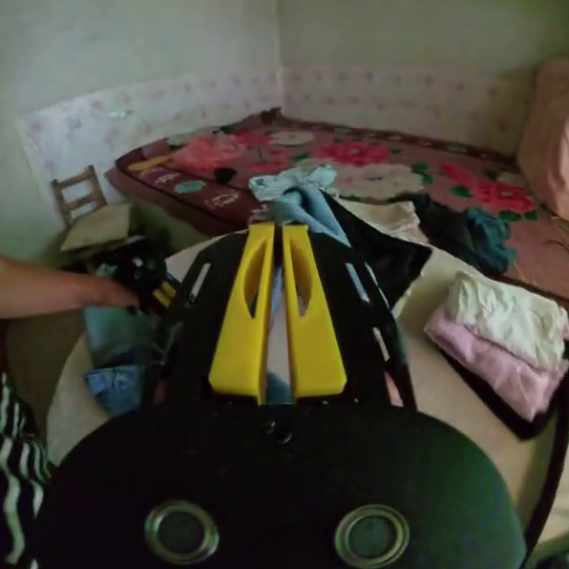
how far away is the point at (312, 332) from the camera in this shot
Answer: Close to 0.08 meters.
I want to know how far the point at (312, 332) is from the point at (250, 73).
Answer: About 2.90 meters, straight-line.
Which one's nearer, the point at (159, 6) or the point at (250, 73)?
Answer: The point at (159, 6) is in front.
